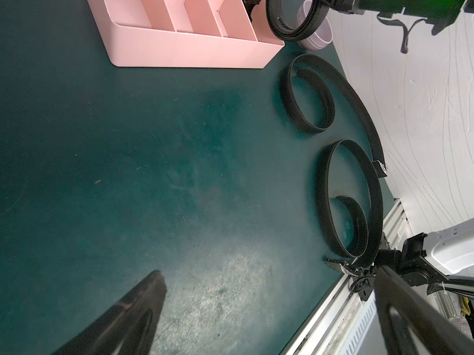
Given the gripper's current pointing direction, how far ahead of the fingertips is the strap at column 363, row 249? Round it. Around 11 in
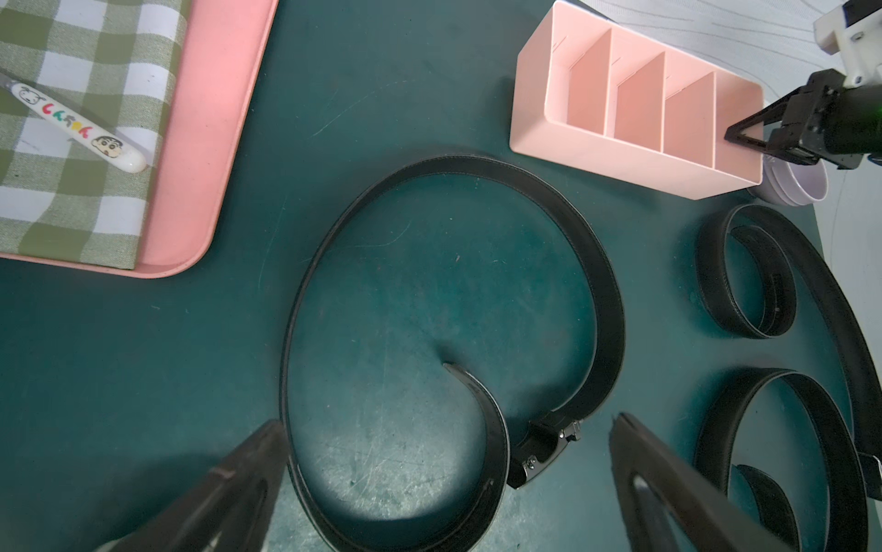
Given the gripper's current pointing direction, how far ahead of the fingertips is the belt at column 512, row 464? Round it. Around 4 in
